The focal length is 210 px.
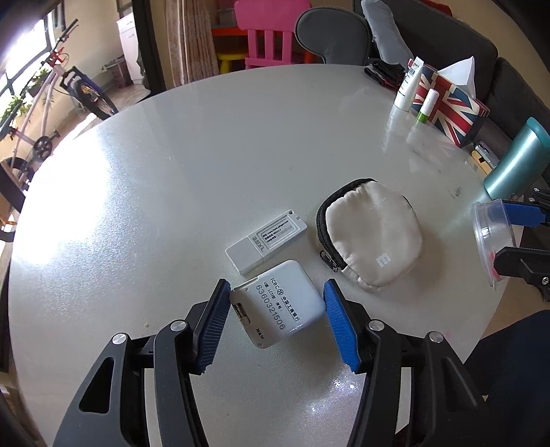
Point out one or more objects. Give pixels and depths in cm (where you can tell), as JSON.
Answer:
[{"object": "pale round table", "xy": [193, 172], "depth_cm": 18.3}, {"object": "Union Jack tissue box", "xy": [450, 107]}, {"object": "teal metal bottle", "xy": [516, 158]}, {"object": "clear round plastic container", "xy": [492, 237]}, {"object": "slim white rectangular USB-style token", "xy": [266, 242], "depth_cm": 14.2}]

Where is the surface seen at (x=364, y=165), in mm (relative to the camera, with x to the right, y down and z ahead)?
(90, -70, 197)

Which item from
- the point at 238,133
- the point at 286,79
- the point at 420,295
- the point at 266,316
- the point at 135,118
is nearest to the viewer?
the point at 266,316

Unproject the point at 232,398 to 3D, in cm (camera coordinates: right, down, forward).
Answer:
(-2.8, 10.2, 10.0)

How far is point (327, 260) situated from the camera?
144mm

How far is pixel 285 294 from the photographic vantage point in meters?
0.116

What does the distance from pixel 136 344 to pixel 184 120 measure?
0.853ft

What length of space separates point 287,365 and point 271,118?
9.88 inches

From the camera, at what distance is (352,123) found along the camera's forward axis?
23.6 cm

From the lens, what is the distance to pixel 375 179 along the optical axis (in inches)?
7.41

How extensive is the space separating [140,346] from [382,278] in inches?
5.49

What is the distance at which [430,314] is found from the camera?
0.414 feet

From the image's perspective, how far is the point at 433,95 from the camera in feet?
0.712

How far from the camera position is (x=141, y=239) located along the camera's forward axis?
0.487 ft

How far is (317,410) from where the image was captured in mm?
97

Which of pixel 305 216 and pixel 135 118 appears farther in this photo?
pixel 135 118

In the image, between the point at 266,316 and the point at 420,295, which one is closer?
the point at 266,316

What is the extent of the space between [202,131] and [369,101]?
0.885 feet
